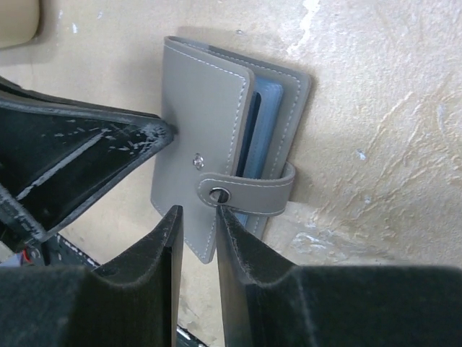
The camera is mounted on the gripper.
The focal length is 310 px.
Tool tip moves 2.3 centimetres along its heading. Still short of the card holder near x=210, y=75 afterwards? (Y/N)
Y
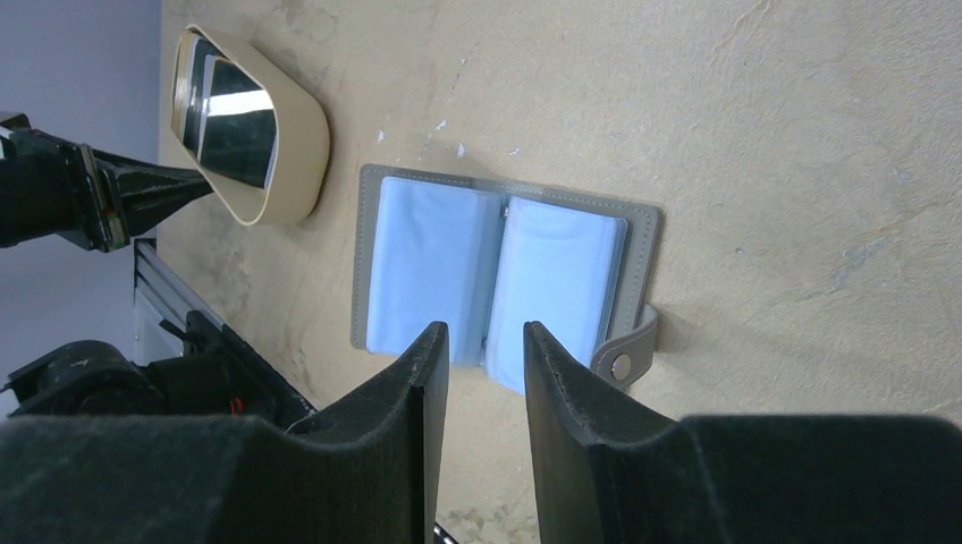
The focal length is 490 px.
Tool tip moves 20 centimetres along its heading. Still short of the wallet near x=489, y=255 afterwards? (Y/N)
N
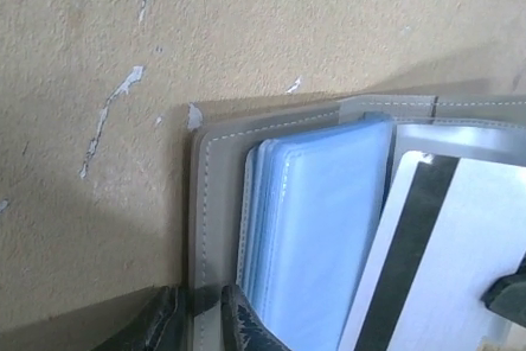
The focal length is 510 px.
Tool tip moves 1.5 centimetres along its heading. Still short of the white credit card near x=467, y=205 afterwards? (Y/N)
Y
